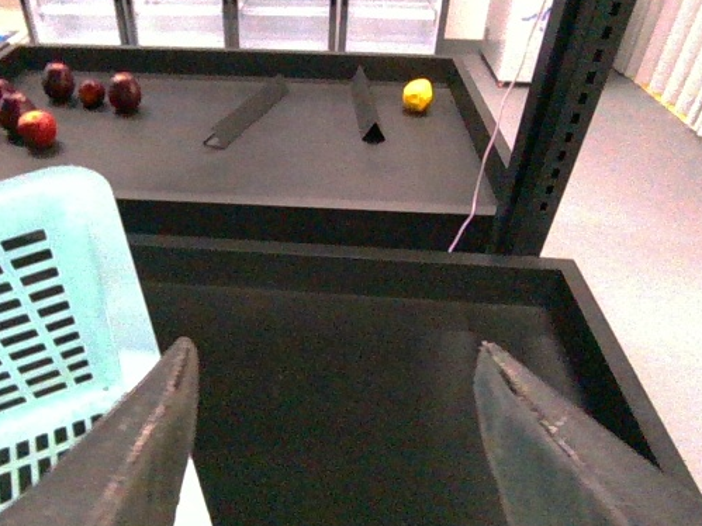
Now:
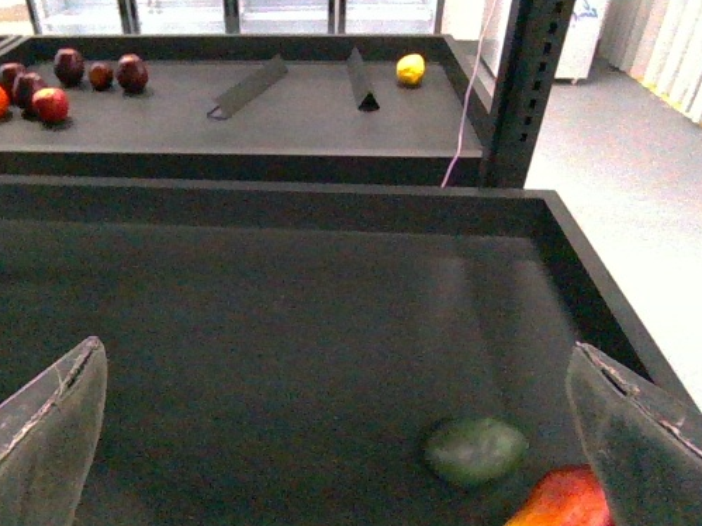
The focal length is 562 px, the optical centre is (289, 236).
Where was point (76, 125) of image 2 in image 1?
[64, 151]
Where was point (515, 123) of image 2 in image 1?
[536, 189]
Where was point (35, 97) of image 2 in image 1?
[21, 121]
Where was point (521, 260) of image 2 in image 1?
[534, 336]
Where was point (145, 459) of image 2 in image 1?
out of view
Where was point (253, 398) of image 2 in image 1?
[248, 512]
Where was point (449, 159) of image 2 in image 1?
[461, 217]
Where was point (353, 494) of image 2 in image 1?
out of view
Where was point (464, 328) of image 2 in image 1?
[475, 423]
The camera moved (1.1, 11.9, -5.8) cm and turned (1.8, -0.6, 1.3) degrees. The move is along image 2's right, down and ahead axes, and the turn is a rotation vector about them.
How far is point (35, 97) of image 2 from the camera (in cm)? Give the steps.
Match in image 1: (21, 121)
Lens distortion: small
With the camera's turn undone = (21, 121) rotated by (-1.8, 0.6, -1.3) degrees = (27, 146)
Parallax in y = 146 - 97 = 49 px
Pixels from centre = 146 - 236 = -90 px
Depth = (focal length · move down - pixels from centre · move ahead) / parallax = (562 · 11.9 - (-90) · (-5.8)) / 49 = (6687.8 - 522) / 49 = 6165.8 / 49 = 125.8 cm
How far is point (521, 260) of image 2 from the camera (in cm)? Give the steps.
Match in image 1: (534, 336)
Lens distortion: small
With the camera's turn undone = (534, 336) rotated by (-1.8, 0.6, -1.3) degrees = (545, 349)
Parallax in y = 349 - 260 = 89 px
Pixels from centre = 349 - 236 = 113 px
Depth = (focal length · move down - pixels from centre · move ahead) / parallax = (562 · 11.9 - 113 · (-5.8)) / 89 = (6687.8 - (-655.4)) / 89 = 7343.2 / 89 = 82.5 cm
